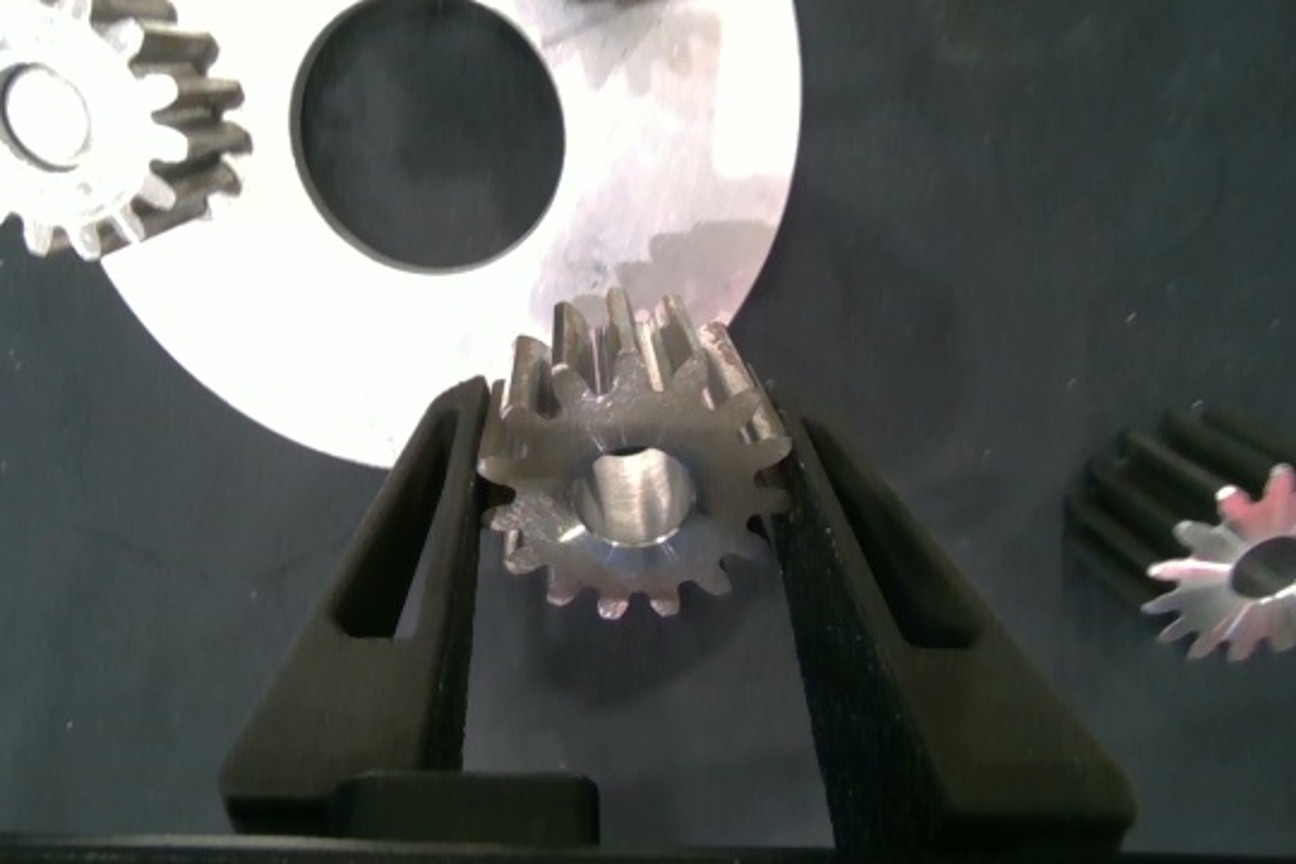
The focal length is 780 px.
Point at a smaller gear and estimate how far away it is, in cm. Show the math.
Location: (634, 481)
Endpoints: (483, 449), (778, 461)
Size in pixels = √((778 − 483)² + (461 − 449)²) = 295 px
True size ≈ 3.9 cm
Distance from the camera = focal length × true size ÷ size in pixels = 780 × 3.9 ÷ 295 = 10.3 cm
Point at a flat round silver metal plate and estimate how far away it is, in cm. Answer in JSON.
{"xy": [702, 166], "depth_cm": 14.9}
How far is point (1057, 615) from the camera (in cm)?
20.2
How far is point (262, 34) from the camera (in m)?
0.138
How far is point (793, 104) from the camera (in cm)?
14.5
